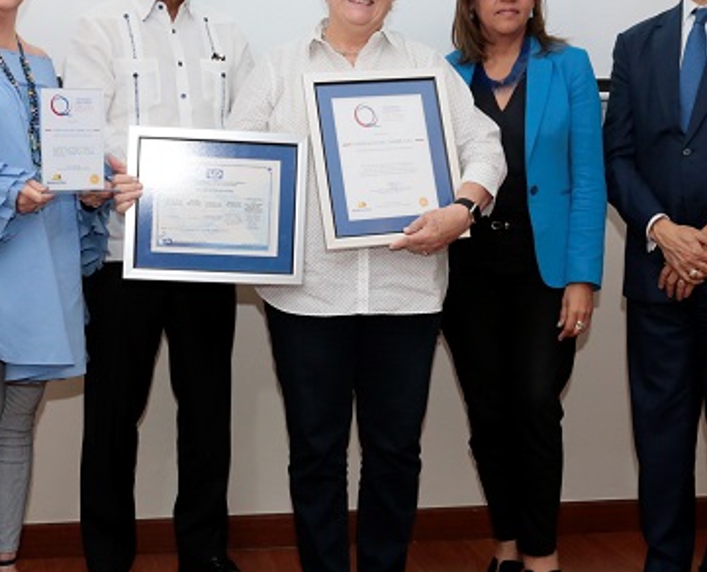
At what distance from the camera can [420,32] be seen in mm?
3557

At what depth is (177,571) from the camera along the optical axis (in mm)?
3348

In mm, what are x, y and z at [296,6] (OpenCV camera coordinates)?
(-176, -864, 3457)

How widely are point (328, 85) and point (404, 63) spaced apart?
0.76 ft

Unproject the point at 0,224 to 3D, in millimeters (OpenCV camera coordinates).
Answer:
(-760, -133, 2384)

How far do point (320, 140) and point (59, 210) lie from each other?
63cm

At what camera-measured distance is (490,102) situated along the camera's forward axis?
9.56ft

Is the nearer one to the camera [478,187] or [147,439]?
[478,187]

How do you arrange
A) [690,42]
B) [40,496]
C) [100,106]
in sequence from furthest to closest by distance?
1. [40,496]
2. [690,42]
3. [100,106]

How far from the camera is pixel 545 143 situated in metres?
2.85

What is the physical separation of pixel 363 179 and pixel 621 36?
94 centimetres

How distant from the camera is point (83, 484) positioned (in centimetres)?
298

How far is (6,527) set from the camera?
2720mm

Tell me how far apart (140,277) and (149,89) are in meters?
0.54

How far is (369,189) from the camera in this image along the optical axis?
2609 mm

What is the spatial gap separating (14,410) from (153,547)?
1036 millimetres

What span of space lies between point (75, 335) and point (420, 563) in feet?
4.72

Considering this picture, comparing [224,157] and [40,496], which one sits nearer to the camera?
[224,157]

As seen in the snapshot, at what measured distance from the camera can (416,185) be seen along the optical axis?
8.66 feet

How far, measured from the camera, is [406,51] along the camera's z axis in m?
2.76

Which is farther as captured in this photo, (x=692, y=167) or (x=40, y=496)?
(x=40, y=496)

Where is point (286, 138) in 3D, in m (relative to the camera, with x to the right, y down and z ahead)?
(-0.16, -0.35, 2.62)

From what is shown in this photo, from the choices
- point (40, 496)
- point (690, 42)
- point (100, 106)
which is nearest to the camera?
point (100, 106)
